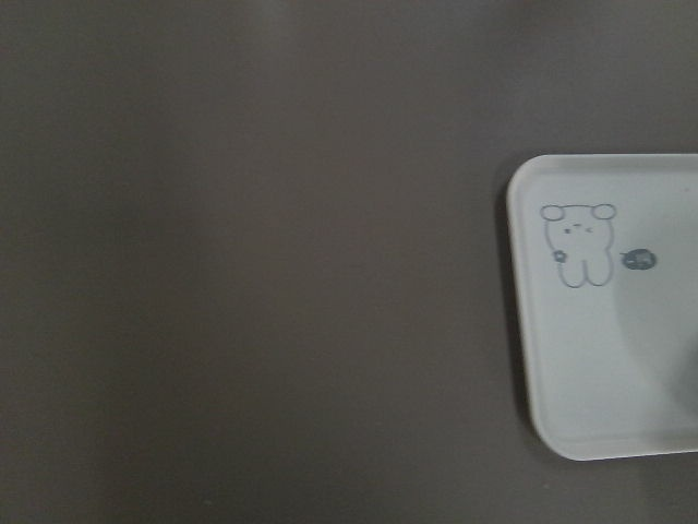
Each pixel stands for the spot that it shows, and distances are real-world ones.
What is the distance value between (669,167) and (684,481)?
0.783 ft

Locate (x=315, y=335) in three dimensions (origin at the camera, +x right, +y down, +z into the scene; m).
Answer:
(-0.024, 0.050, 0.360)

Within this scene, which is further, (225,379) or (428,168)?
(428,168)

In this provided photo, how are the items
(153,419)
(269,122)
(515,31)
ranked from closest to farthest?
(153,419), (269,122), (515,31)

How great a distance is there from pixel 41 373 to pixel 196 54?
0.818ft

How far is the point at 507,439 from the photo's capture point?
36.5cm

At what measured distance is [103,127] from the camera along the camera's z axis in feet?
1.185

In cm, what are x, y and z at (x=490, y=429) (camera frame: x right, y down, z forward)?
(10.1, 11.8, 36.5)

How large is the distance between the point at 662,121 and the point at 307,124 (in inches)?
11.10

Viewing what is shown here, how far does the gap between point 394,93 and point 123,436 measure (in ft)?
1.020

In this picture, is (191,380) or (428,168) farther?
(428,168)

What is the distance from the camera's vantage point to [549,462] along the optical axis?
366 mm

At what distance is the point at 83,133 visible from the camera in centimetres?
35.9

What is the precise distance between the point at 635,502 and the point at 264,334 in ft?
0.972

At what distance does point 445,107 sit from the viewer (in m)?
0.386

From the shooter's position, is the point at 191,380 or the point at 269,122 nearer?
the point at 191,380

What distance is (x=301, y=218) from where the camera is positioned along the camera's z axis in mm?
368

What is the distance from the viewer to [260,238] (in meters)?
0.364

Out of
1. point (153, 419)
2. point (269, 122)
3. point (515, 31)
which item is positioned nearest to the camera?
point (153, 419)

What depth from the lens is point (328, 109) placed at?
378 mm

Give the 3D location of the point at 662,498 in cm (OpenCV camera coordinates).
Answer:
(23.0, 17.2, 37.0)

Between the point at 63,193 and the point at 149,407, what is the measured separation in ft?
0.526

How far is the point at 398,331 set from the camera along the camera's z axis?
36.6 centimetres
